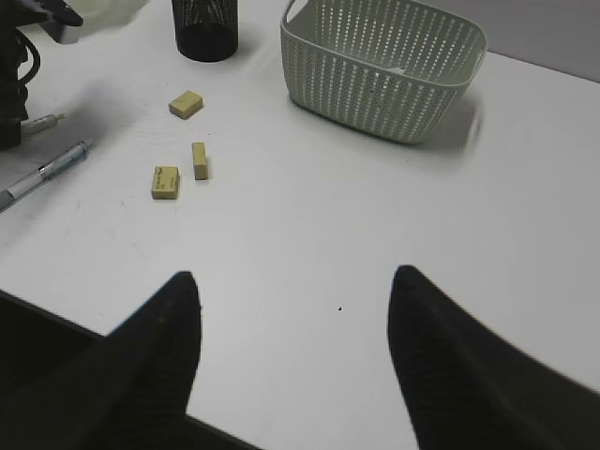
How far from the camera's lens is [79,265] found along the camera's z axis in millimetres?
375

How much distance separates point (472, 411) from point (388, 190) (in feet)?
1.293

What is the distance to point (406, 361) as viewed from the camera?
0.107 m

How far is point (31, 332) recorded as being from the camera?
14.01 inches

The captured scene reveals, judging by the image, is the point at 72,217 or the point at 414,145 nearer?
the point at 72,217

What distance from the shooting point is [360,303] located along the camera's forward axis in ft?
1.238

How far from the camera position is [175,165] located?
454mm

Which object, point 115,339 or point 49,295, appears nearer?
point 115,339

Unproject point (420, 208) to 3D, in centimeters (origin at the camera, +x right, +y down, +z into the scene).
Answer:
(11.5, 0.1, 44.8)

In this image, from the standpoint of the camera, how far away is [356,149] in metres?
0.494

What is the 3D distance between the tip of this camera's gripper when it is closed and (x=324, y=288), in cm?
26.6

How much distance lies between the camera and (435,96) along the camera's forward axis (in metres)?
0.439

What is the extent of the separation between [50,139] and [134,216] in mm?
135

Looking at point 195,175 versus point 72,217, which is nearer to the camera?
point 72,217

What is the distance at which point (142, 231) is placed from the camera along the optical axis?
401 millimetres

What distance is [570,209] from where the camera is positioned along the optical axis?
46.7 centimetres

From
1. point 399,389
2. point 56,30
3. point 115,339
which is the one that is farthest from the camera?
point 56,30

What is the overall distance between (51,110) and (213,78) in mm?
176

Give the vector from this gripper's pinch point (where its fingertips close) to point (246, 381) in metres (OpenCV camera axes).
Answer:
(-0.039, 0.099, 0.209)

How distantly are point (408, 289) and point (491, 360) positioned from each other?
0.029 m

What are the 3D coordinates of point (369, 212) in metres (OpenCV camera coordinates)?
(0.065, 0.005, 0.440)

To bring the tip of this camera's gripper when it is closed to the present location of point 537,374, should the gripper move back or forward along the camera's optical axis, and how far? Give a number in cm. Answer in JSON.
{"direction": "back", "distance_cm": 4.8}

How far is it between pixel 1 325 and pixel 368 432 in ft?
0.942

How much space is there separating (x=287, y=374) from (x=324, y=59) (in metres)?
0.294

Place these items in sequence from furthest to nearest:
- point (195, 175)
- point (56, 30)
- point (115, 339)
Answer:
1. point (195, 175)
2. point (56, 30)
3. point (115, 339)

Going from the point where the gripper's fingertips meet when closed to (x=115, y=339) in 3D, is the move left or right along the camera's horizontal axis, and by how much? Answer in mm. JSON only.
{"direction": "left", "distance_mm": 33}

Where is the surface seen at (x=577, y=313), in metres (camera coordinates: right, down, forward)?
(0.232, 0.090, 0.392)
